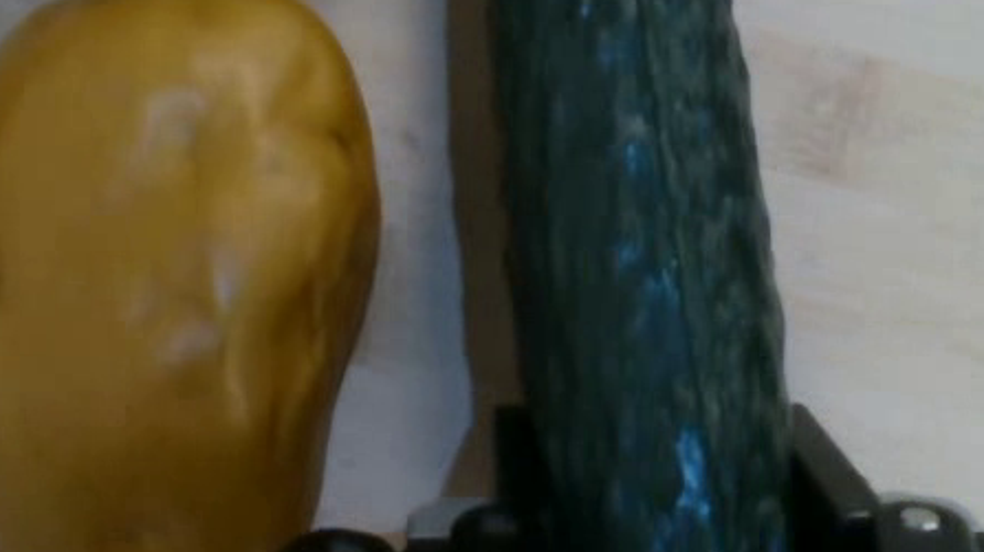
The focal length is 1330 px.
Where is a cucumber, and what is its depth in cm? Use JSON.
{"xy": [639, 163], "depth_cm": 15.4}
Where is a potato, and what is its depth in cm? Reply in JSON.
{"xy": [133, 304], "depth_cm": 15.6}
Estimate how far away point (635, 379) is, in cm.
14.7
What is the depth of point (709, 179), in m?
0.155
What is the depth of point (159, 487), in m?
0.158
